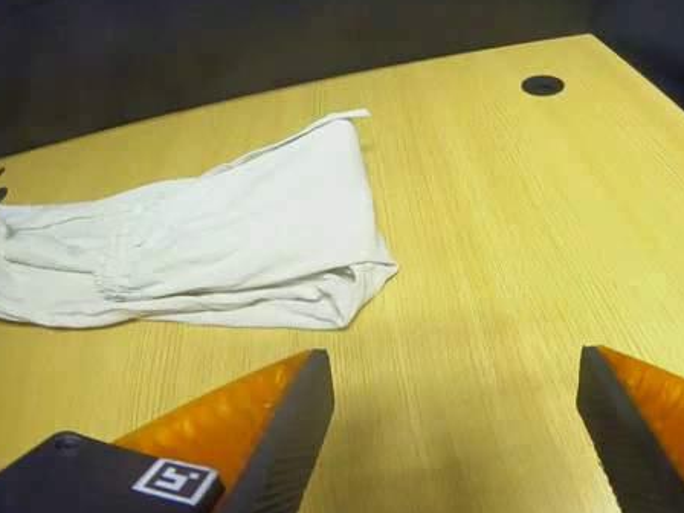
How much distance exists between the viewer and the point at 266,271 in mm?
413

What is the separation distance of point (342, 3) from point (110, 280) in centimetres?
46.7

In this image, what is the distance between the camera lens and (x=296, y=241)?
1.382 ft

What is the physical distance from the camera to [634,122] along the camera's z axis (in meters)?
0.456

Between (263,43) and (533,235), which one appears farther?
(263,43)

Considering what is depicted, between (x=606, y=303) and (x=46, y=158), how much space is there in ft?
2.750

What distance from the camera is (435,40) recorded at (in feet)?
2.032

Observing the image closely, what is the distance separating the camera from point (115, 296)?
0.448m

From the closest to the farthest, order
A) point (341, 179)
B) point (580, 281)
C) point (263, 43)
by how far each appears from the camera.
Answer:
point (580, 281)
point (341, 179)
point (263, 43)

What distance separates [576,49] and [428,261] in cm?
46.7

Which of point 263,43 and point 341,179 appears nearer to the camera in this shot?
point 341,179

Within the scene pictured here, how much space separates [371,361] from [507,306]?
114mm

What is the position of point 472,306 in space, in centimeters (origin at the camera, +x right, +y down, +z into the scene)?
(9.9, 4.6, 37.2)

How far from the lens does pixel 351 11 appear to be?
0.565 metres

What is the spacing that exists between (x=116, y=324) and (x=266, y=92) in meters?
0.436

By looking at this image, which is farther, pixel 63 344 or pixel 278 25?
pixel 278 25

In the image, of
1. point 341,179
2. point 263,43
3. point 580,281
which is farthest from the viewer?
point 263,43

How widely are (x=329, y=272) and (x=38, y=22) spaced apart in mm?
555

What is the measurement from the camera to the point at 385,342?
0.373 m

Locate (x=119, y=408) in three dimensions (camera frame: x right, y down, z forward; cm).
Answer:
(-19.9, 16.0, 38.3)

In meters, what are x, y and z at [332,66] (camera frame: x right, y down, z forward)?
(-0.022, -0.302, 0.648)

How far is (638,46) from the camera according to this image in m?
0.604

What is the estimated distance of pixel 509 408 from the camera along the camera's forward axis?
306mm
